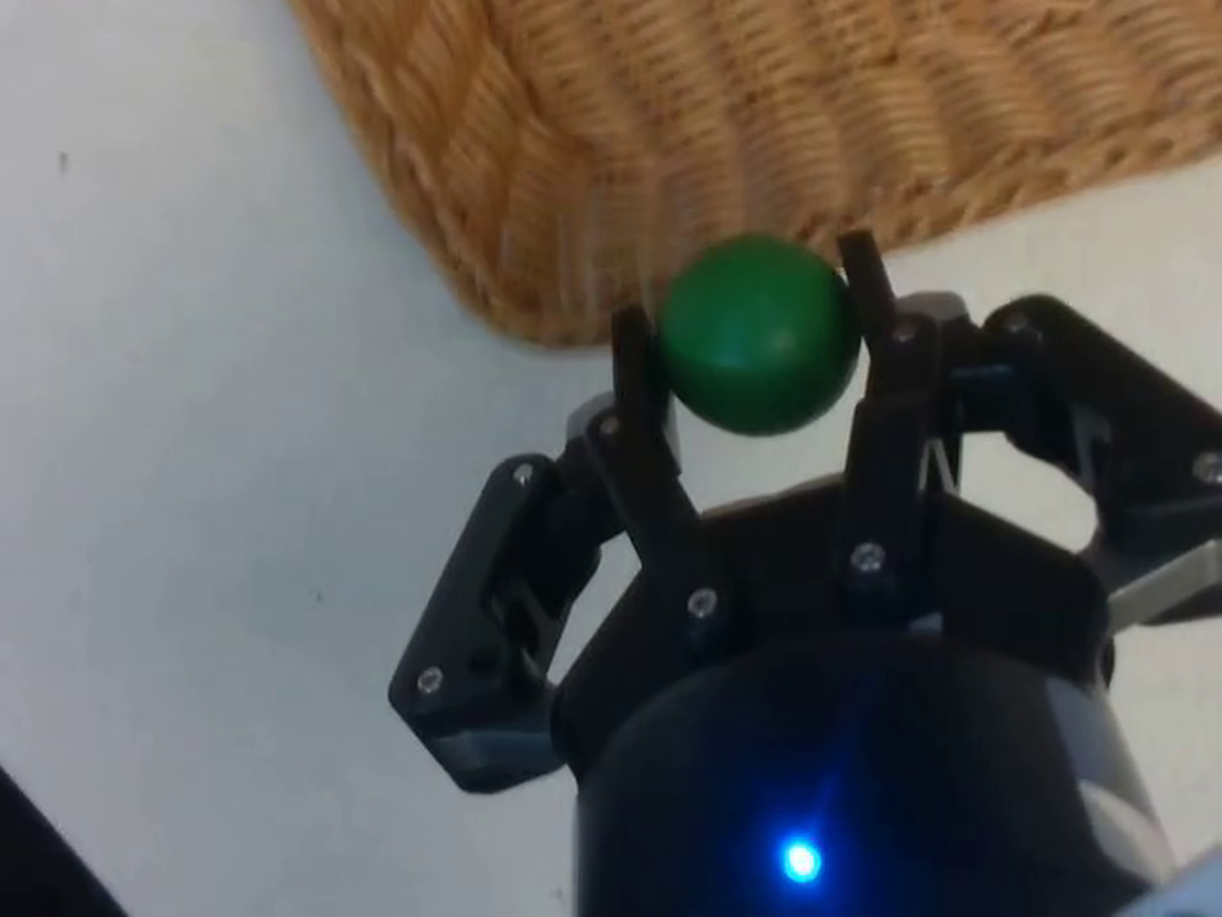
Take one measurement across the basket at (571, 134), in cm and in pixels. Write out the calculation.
Real span ≈ 19.1 cm
Edge pixels: (375, 173), (1146, 173)
Apparent span = 1146 − 375 = 771 px
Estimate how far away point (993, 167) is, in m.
0.295
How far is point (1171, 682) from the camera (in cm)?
48.6
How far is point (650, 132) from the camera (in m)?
0.326
